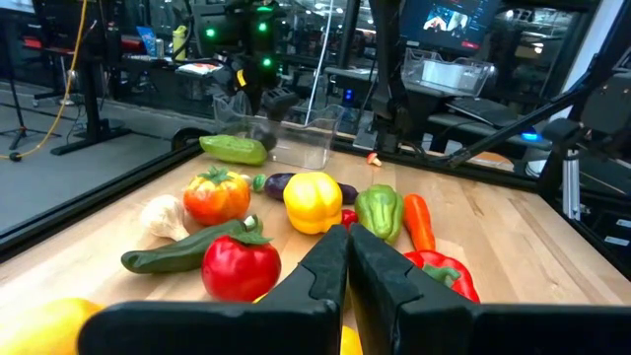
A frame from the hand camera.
**Question:** If the red pepper at 444,267 is dragged toward the dark eggplant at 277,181, which side of the red pepper at 444,267 leads, right or left?
**Answer:** left

**Question:** First claim: the dark eggplant is not nearer the camera than the red pepper at 444,267. Second claim: the red pepper at 444,267 is not nearer the camera than the dark eggplant. Which is accurate, the second claim or the first claim?
**Answer:** the first claim

**Question:** In image terms, which way, left or right, should the gripper shift to go from the red pepper at 444,267 over to the dark eggplant?
**Answer:** left

**Question:** If the camera's near clipping plane were pushed steadily outward, which of the dark eggplant or the red pepper at 444,267 would get clipped first?
**Answer:** the red pepper

